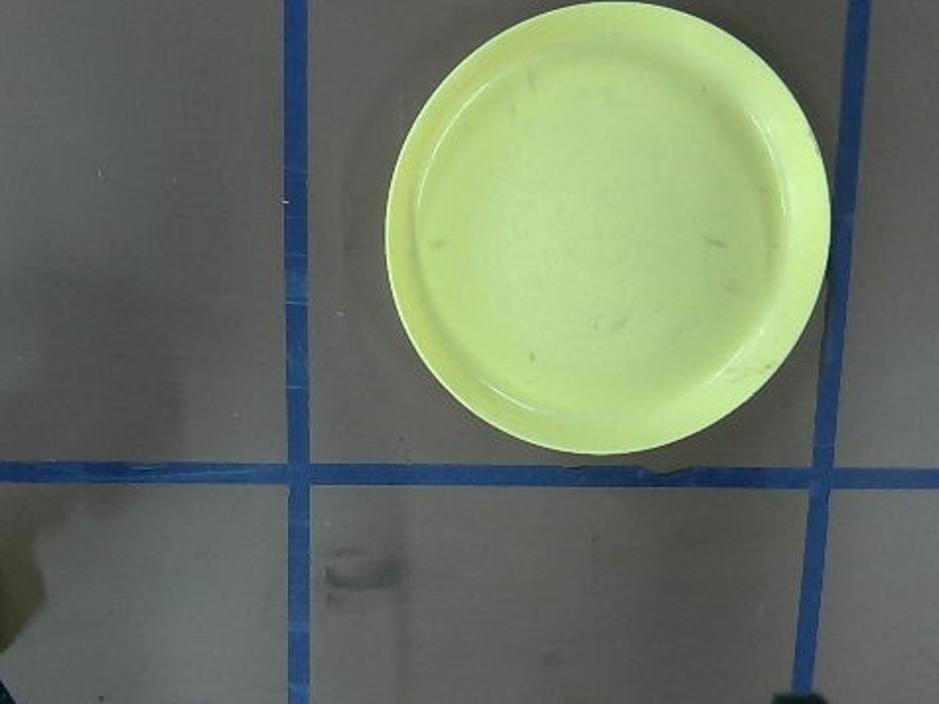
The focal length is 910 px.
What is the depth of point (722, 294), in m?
0.401
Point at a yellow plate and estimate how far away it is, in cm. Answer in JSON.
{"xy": [606, 211], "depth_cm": 39.5}
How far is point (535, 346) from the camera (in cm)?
40.3
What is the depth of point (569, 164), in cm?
39.1
